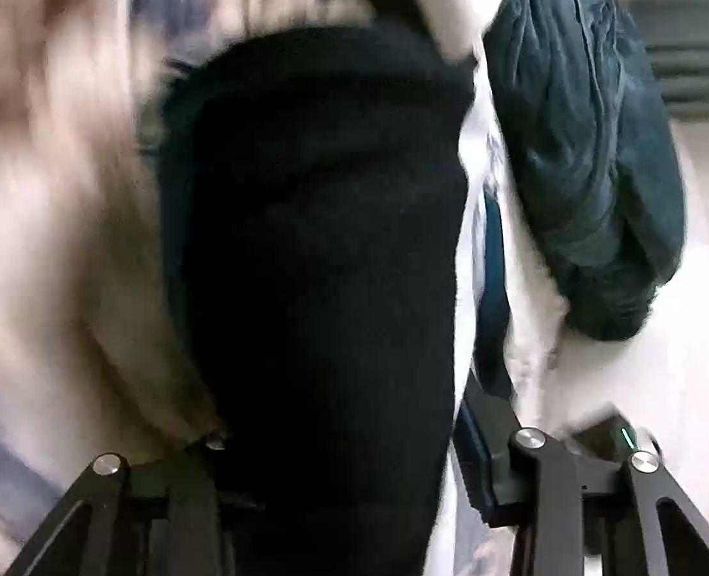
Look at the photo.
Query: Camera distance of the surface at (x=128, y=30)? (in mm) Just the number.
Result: 112
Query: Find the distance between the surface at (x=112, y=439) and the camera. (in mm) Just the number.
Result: 122
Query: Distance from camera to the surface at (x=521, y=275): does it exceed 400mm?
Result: Yes
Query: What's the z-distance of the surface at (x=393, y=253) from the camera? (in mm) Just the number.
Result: 77
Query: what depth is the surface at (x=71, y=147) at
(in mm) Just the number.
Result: 105
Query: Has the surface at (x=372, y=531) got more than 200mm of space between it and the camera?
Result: No
